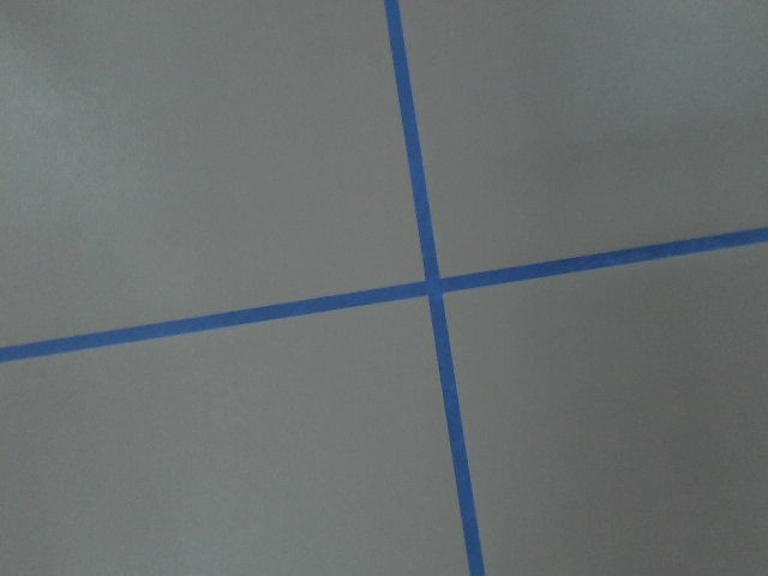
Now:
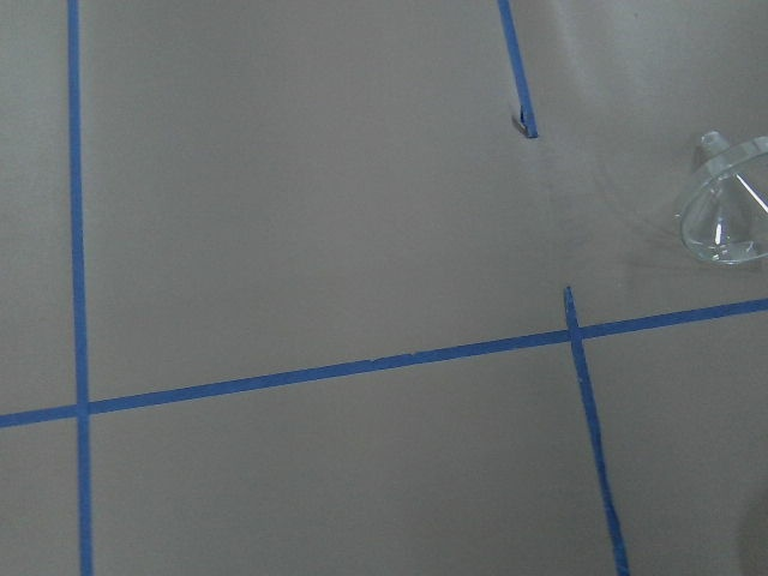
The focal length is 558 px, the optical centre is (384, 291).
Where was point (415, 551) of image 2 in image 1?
out of view
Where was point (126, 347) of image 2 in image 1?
[479, 214]
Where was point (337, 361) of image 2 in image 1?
[738, 228]
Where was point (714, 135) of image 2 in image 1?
out of view
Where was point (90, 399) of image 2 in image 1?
[441, 274]
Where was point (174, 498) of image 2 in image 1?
[553, 387]
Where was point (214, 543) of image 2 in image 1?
[604, 436]
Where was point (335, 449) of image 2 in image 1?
[741, 331]
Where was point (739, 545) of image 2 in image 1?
out of view
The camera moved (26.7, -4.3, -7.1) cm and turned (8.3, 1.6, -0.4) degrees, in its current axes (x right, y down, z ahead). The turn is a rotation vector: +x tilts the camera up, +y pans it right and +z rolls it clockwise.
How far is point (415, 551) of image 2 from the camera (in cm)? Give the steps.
Match in image 1: out of view, so can't triangulate
Depth ≈ 42.6 cm
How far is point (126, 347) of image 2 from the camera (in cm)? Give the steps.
Match in image 1: (479, 214)
Lens distortion: small
With the camera's turn undone = (479, 214) rotated by (-8.3, -1.6, 0.4) degrees = (462, 296)
Disparity in x = 462 - 126 = 336 px
Pixels from centre = 462 - 384 = 78 px
Depth = (focal length × move right - pixels from centre × move ahead) / disparity = (558 × 26.7 - 78 × (-7.1)) / 336 = (14898.6 - (-553.8)) / 336 = 15452.4 / 336 = 46.0 cm
